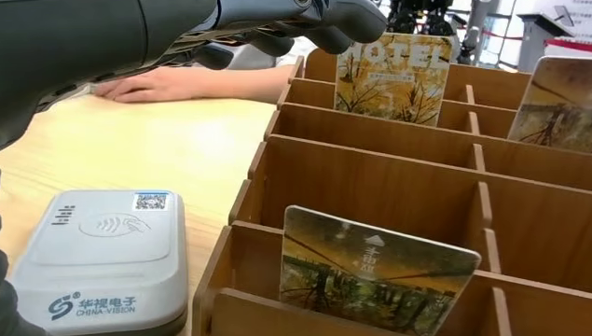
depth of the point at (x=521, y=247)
About 16.4 cm from the camera.

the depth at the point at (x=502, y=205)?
Its depth is about 15.6 cm.

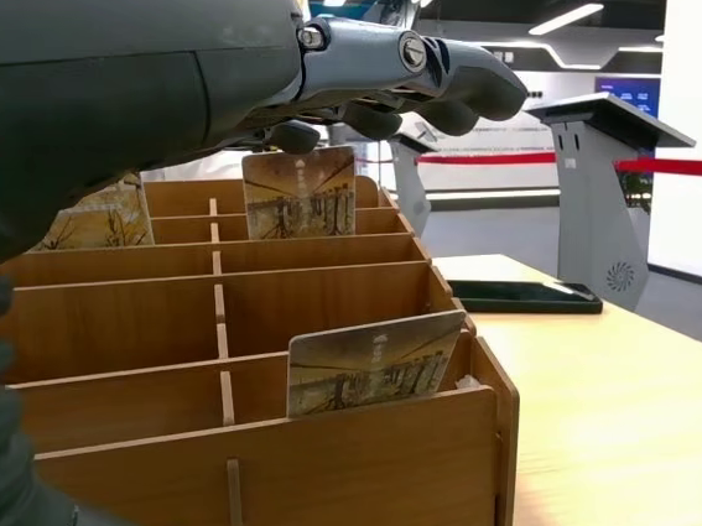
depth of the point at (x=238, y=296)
About 24.2 cm from the camera.

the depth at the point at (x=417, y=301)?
Its depth is about 26.5 cm.

